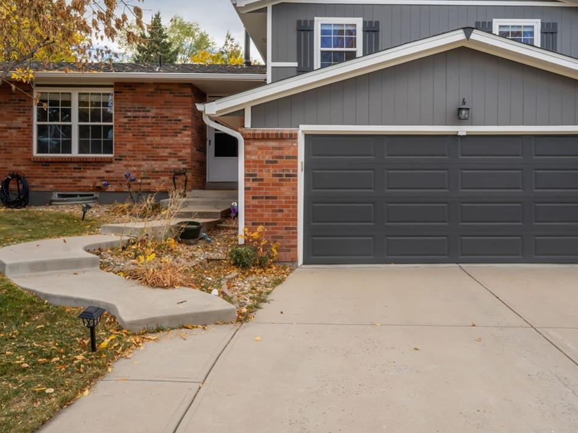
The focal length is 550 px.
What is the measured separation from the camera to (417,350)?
4.73m

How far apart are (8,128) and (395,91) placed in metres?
10.3

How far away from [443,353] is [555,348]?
1037 millimetres

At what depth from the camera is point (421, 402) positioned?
3681 mm

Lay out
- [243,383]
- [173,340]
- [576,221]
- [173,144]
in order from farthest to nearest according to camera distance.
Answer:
[173,144], [576,221], [173,340], [243,383]

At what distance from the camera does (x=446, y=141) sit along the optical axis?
28.4 feet

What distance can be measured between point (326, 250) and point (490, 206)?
280cm

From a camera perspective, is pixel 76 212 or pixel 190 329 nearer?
pixel 190 329

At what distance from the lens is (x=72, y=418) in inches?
143

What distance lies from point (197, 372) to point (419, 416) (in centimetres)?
177

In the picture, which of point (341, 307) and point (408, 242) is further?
point (408, 242)

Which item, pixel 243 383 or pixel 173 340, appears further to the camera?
pixel 173 340

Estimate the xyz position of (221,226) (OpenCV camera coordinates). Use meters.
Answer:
(-1.40, 0.21, 11.84)

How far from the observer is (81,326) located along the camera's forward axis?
17.9ft

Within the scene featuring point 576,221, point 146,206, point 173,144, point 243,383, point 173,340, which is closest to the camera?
point 243,383

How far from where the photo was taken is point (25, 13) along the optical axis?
26.4ft

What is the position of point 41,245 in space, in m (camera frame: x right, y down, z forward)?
(-3.66, 0.42, 8.66)

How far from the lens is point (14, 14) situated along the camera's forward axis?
322 inches

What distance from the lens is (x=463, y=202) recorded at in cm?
868

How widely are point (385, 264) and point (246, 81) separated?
708 cm

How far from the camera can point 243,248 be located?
27.7 feet

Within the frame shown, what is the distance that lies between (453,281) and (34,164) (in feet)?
36.7

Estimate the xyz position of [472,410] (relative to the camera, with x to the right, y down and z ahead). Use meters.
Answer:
(1.21, 1.28, 3.53)
